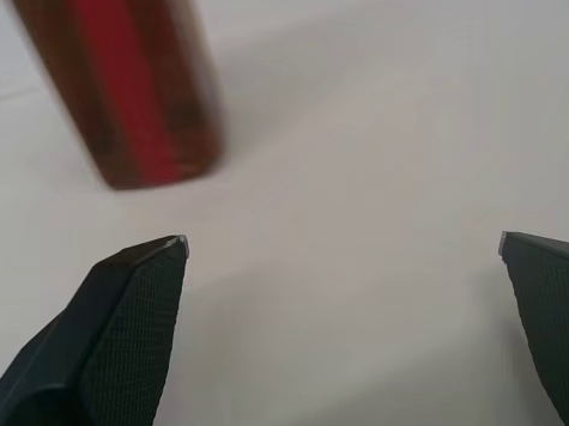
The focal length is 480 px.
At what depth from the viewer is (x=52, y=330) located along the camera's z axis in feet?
0.21

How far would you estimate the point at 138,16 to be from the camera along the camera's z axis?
0.13 m

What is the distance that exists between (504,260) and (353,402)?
4.5cm

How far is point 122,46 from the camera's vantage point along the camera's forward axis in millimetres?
131

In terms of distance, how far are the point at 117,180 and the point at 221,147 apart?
3.7 centimetres

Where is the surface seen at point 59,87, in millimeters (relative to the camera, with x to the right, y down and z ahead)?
(-66, -37, 141)

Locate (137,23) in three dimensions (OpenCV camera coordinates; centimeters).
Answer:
(-4.0, -5.1, 12.9)

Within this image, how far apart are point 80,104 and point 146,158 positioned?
0.03 meters

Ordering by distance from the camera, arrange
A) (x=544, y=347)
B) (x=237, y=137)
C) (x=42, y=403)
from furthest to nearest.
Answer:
1. (x=237, y=137)
2. (x=544, y=347)
3. (x=42, y=403)

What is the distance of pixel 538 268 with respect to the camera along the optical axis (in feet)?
0.28

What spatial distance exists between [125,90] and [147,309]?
0.273ft

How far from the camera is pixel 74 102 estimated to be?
0.469ft

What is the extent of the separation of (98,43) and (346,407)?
112 millimetres

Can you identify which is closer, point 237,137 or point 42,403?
point 42,403

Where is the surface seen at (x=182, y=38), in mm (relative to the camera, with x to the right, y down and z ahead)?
(-30, -51, 139)

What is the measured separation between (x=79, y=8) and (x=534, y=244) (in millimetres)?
122

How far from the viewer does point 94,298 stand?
70mm

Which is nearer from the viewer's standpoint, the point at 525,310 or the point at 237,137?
the point at 525,310

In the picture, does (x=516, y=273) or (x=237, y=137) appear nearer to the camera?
(x=516, y=273)

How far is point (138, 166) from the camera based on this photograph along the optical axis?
158 millimetres

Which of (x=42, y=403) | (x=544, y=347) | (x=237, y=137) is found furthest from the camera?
(x=237, y=137)

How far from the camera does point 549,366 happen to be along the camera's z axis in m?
0.08

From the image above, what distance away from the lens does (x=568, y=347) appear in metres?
0.07
